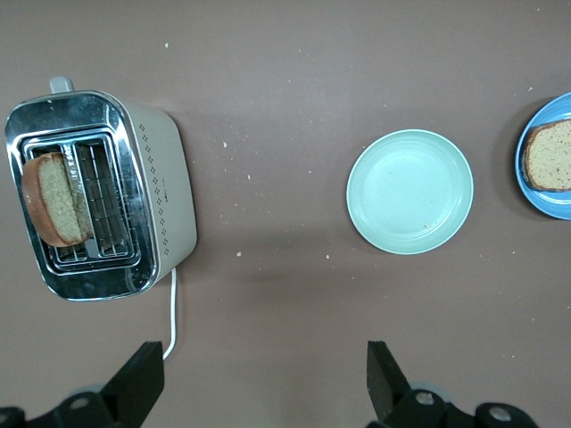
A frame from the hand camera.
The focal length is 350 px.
- wrist cam up-down from the gripper axis to the bread slice at x=58, y=214: Up 1.9 inches.
- planar gripper move to the toaster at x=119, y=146: Left 7.1 inches, up 4.8 inches.
- the toaster depth estimate: 15.3 inches.
- the bread slice at x=58, y=214 lateral displacement from the gripper axis: Left 9.5 inches.
- camera range to the bread slice at x=58, y=214: 14.7 inches.
